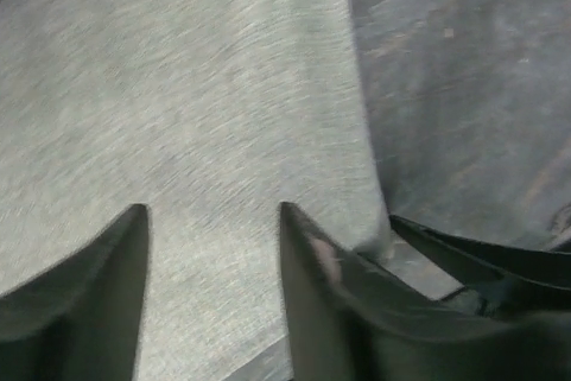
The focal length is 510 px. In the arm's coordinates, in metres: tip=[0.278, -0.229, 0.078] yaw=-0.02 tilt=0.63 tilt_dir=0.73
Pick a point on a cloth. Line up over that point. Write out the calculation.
Cloth: at (141, 81)
Going straight down, the gripper lands at: (130, 126)
Error right in the image ≈ 0.007 m
Error up in the image ≈ 0.018 m
Image right, in the arm's axes = (cos(yaw), sin(yaw)) = (cos(-0.02), sin(-0.02)) = (1.000, -0.020)
Image up, in the arm's axes = (-sin(yaw), cos(yaw)) = (0.020, 1.000)
Move = error right × image right + error up × image up = 0.007 × (1.000, -0.020) + 0.018 × (0.020, 1.000) = (0.007, 0.018) m
New position = tip + move = (0.278, -0.229) + (0.007, 0.018) = (0.285, -0.211) m
Distance to move = √(0.007² + 0.018²) = 0.019 m
Lined up before the move (within 0.02 m)? 0.019 < 0.02, so yes
